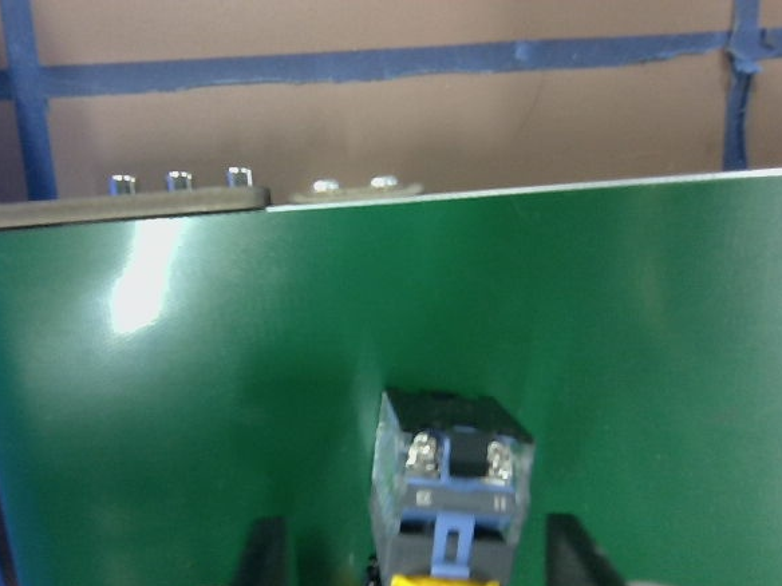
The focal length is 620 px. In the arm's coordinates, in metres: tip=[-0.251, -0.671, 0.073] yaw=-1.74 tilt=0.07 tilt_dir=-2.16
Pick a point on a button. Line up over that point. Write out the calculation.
Button: pixel (451, 495)
Going straight down, the gripper lands at: (411, 546)
Gap right in the image ≈ 0.006 m
Gap up in the image ≈ 0.023 m
Image right, in the arm's axes = (cos(yaw), sin(yaw)) = (cos(-1.74), sin(-1.74)) = (-0.168, -0.986)
Image up, in the arm's axes = (-sin(yaw), cos(yaw)) = (0.986, -0.168)
Move = gap right × image right + gap up × image up = 0.006 × (-0.168, -0.986) + 0.023 × (0.986, -0.168) = (0.022, -0.010) m
Target = tip + move = (-0.251, -0.671) + (0.022, -0.010) = (-0.229, -0.681) m
Length of the move = √(0.022² + (-0.010)²) = 0.024 m
Lined up before the move (within 0.02 m)? 0.024 ≥ 0.02, so no
